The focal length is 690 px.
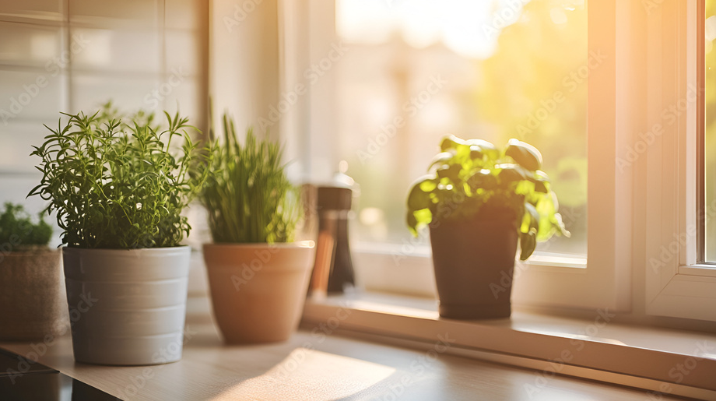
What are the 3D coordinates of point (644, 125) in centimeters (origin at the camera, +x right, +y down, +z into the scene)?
(42, -11, 102)

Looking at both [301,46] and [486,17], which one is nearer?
[486,17]

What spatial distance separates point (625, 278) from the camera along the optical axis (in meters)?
1.05

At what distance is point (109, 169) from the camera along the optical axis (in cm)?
109

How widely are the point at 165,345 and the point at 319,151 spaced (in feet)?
2.29

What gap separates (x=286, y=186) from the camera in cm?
120

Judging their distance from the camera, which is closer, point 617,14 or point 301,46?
point 617,14

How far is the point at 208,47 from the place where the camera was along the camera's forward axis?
4.64 feet

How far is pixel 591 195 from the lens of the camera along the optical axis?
3.53 ft

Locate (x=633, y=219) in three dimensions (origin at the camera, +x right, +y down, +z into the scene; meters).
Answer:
(0.41, 0.03, 1.04)

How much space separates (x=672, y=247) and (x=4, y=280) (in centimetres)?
100

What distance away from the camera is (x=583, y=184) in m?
1.14

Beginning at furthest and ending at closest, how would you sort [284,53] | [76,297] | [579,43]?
[284,53]
[579,43]
[76,297]

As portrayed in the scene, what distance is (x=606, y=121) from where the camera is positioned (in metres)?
1.06

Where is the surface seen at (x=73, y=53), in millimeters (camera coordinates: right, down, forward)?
(-508, -263, 1221)

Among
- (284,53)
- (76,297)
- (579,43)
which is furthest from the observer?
(284,53)

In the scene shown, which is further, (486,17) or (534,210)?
(486,17)

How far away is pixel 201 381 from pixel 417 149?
0.74 meters

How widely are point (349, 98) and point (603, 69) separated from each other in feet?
2.20

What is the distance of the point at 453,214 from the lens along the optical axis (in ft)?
3.43

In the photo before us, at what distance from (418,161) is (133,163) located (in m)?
0.66

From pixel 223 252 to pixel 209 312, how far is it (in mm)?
304

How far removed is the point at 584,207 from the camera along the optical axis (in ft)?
3.74
